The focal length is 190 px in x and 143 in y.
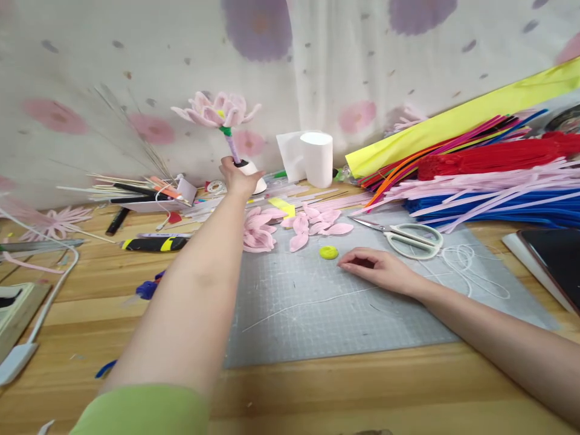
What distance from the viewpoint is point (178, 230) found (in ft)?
1.519

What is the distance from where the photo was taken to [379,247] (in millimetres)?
346

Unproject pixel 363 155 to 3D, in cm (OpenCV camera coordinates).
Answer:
(16.3, -18.2, 41.7)

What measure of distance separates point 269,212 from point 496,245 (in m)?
0.423

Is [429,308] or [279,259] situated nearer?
[429,308]

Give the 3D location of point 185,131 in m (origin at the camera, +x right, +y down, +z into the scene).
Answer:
(-0.204, -0.226, 0.387)

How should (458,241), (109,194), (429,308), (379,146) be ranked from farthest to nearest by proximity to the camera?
(109,194) → (379,146) → (458,241) → (429,308)

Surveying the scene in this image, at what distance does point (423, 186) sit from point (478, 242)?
162 millimetres

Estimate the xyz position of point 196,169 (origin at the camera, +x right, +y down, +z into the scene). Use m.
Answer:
(-0.232, -0.159, 0.489)

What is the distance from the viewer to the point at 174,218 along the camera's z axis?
48.5 cm

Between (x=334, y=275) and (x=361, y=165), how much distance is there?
0.311 metres

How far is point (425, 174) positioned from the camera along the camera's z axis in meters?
0.346

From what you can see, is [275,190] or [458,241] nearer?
[458,241]

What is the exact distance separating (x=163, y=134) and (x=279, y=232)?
34.8cm

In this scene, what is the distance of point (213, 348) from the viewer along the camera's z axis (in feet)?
0.553

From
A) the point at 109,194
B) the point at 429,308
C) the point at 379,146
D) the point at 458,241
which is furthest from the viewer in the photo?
the point at 109,194

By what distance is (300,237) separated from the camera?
0.372 meters

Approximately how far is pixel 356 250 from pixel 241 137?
381 millimetres

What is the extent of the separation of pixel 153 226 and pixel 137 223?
0.051 metres

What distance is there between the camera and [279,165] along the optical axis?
1.643 feet

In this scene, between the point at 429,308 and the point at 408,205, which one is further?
the point at 408,205

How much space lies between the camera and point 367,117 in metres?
0.382

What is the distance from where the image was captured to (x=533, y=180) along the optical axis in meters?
0.306
